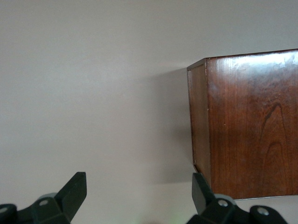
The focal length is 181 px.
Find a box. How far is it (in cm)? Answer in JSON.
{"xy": [251, 126], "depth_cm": 40.8}
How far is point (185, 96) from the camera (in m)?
0.610
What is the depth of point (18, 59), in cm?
59.7
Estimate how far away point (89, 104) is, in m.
0.618
